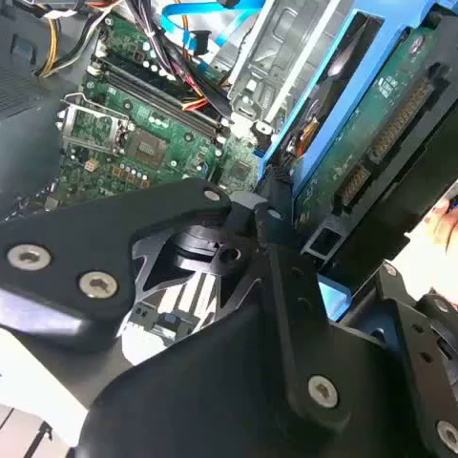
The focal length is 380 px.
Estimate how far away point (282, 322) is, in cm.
7.3
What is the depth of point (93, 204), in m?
0.082
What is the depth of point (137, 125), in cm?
43.8
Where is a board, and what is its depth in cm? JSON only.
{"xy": [378, 104], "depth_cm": 11.2}
